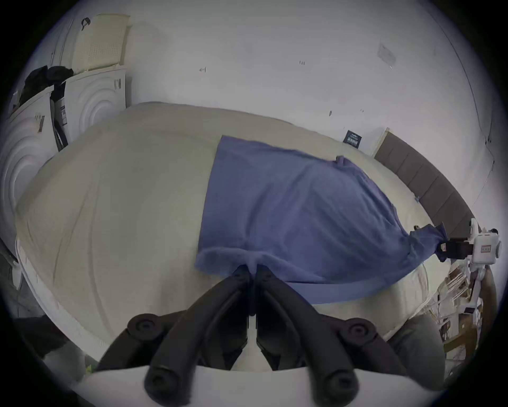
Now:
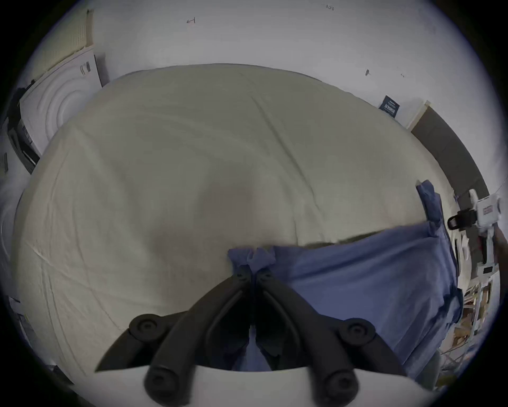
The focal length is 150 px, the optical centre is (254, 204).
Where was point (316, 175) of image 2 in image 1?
[261, 163]
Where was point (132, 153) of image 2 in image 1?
[179, 148]
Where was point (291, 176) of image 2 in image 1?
[249, 162]
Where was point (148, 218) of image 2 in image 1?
[191, 166]
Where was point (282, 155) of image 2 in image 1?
[247, 156]
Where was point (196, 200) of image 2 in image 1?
[211, 164]
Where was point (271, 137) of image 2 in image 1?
[244, 150]
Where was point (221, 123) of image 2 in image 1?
[222, 143]
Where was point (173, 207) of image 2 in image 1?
[202, 164]
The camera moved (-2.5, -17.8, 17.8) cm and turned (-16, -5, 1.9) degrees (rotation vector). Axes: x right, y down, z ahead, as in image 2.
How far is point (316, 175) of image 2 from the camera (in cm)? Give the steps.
Same point in image 1: (261, 163)
Lens distortion: small
Corrected for the turn = (261, 163) rotated by (16, 5, -1.9) degrees = (274, 112)
Shift in y = 112 - 175 = -63 px
Pixels from centre = 112 - 204 = -92 px
Depth = (focal length * move down - pixels from centre * move ahead) / shift = (150 * (-17.8) - (-92) * 17.8) / (-63) = (-2670 - (-1637.6)) / (-63) = -1032.4 / (-63) = 16.4 cm
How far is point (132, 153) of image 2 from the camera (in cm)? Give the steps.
Same point in image 1: (179, 148)
Lens distortion: too large to triangulate
Estimated depth ≈ 14.2 cm
